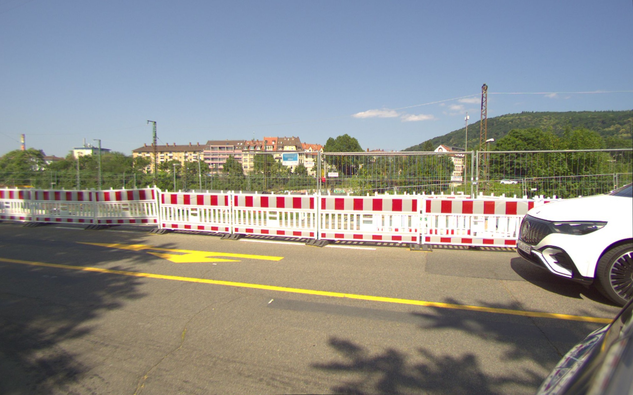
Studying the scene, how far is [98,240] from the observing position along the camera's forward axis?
7.63 m

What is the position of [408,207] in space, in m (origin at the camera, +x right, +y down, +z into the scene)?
(1.96, 0.27, 6.70)

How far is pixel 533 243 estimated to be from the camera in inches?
183

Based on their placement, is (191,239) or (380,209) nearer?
(380,209)

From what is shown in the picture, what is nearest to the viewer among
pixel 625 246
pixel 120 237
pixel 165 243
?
pixel 625 246

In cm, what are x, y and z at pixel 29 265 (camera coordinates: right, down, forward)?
(-485, 118, 561)

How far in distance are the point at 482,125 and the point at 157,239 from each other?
31141mm

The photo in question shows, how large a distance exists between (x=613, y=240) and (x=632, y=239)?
0.70 feet

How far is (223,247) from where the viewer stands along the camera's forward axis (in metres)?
6.96

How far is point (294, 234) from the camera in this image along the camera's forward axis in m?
7.33

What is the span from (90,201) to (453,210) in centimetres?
935

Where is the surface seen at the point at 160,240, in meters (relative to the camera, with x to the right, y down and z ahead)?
(-3.49, 1.05, 7.54)

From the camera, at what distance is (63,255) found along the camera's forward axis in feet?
20.4

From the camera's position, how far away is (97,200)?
29.6 feet

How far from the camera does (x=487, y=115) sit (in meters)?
30.5

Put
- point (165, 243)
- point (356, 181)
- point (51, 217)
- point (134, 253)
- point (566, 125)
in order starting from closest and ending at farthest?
point (134, 253) < point (165, 243) < point (51, 217) < point (566, 125) < point (356, 181)

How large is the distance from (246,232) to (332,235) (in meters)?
2.10

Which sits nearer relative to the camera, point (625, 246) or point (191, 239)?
point (625, 246)

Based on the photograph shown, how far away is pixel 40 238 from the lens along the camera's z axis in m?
7.77

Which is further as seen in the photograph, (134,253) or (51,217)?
(51,217)

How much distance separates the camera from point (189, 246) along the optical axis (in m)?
6.94

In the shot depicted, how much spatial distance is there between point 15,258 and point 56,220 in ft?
12.7

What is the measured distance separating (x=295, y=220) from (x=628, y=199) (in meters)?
8.47
